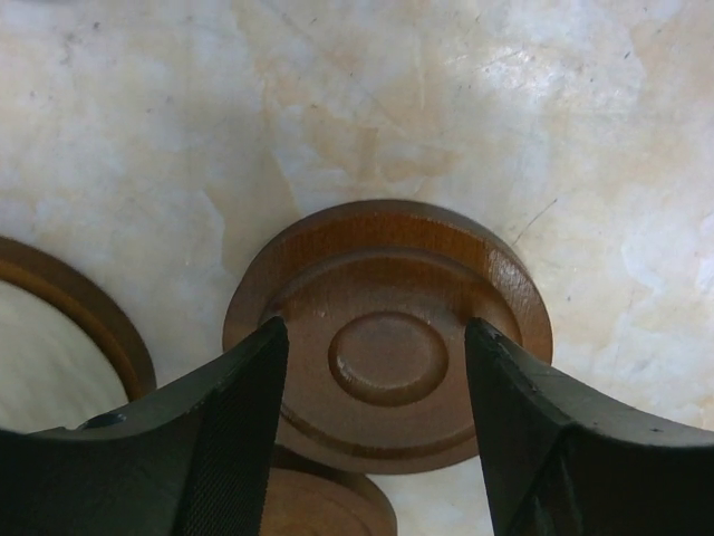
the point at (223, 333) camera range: 0.164 metres.
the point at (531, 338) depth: 0.154 metres.
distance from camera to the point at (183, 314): 0.171 metres.
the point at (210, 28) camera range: 0.126 metres.
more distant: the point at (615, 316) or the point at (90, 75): The point at (615, 316).
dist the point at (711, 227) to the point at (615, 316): 0.040 metres.
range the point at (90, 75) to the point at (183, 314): 0.079 metres.
